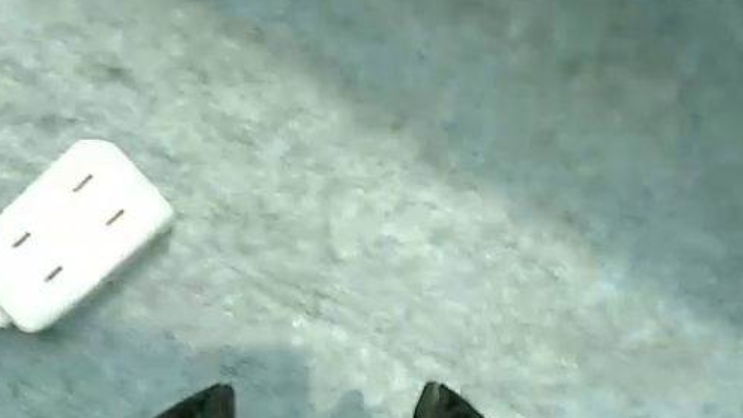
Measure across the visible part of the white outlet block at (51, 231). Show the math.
Physical size ≈ 3.0 cm
Edges: (19, 194), (99, 286)
Size in pixels = √((99 - 19)² + (286 - 194)²) = 122 px
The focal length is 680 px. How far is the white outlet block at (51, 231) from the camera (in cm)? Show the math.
Distance from the camera = focal length × physical size / size in pixels = 680 × 3.0 / 122 = 16.7 cm
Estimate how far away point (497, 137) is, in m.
0.197
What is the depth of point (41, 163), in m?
0.188
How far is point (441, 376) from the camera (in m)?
0.220
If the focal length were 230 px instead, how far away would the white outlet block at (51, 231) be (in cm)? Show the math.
Distance from the camera = focal length × physical size / size in pixels = 230 × 3.0 / 122 = 5.7 cm
